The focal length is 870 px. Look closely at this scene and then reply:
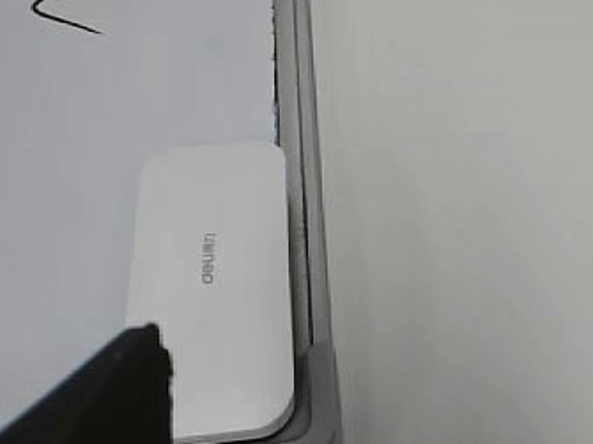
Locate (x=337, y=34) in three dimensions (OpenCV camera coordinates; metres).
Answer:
(0.021, -0.098, 0.450)

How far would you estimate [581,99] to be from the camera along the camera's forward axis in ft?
1.35

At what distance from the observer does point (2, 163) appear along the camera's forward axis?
413mm

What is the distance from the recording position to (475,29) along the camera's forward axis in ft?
1.46

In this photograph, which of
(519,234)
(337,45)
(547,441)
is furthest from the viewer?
(337,45)

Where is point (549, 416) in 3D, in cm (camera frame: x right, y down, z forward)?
(9.7, 7.5, 32.7)

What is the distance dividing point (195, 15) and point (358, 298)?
0.608 ft

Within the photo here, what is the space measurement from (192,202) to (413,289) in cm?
9.9

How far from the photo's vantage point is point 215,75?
0.43 metres

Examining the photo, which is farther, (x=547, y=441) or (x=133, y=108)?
(x=133, y=108)

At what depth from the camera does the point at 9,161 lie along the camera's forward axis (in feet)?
1.36

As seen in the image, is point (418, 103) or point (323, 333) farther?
point (418, 103)

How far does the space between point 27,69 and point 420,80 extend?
193mm

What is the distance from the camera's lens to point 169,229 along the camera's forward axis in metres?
0.36

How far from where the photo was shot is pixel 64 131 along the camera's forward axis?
42.1cm

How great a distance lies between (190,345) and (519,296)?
0.445ft

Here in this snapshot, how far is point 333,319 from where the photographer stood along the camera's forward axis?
359mm

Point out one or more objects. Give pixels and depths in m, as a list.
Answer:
- corner cap [315,427]: 0.318 m
